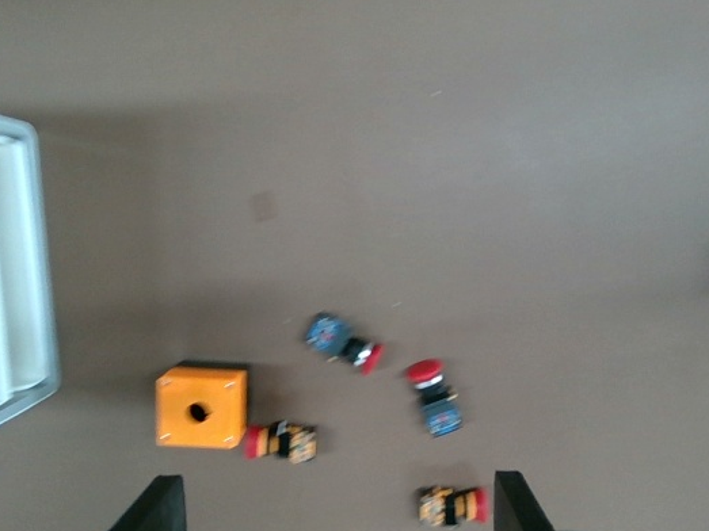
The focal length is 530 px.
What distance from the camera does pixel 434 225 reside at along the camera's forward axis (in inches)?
22.03

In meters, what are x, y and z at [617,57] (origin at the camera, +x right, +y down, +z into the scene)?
(0.272, -0.215, 0.537)

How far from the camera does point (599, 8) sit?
533mm

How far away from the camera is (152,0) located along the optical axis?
54.4cm

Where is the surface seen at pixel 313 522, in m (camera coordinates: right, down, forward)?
(-0.047, 0.298, 0.597)

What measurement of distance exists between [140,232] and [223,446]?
9.49 inches

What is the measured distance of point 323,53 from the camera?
54.5cm

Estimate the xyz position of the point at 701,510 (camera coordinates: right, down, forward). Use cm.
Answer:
(40.9, 28.8, 58.7)

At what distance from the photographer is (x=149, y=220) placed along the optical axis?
0.57m

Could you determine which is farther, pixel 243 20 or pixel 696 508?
pixel 696 508

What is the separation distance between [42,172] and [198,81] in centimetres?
19.1

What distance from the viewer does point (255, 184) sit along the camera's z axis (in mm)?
560

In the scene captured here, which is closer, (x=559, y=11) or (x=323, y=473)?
(x=559, y=11)

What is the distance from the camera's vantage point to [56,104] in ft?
1.83

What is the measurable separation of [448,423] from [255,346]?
22.5 cm

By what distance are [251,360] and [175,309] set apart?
0.10m

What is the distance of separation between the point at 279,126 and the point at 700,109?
1.447ft

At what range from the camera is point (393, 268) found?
565 millimetres

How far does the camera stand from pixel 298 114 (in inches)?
21.70

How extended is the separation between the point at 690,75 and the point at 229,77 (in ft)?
1.57
